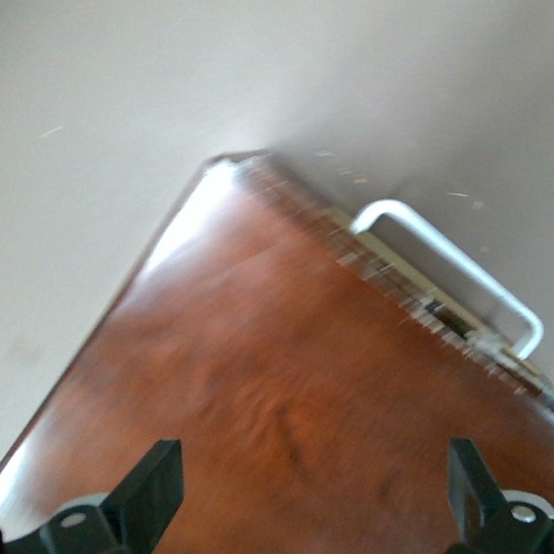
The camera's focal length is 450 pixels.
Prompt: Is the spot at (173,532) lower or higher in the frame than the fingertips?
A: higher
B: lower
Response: B: lower

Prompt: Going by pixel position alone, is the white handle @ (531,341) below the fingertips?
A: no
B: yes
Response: A: no

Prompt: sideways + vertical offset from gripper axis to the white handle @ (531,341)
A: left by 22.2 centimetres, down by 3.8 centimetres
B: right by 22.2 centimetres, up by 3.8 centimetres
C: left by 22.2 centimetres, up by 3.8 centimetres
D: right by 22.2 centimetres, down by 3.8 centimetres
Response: D: right by 22.2 centimetres, down by 3.8 centimetres

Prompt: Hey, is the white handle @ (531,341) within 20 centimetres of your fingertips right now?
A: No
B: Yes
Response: A: No

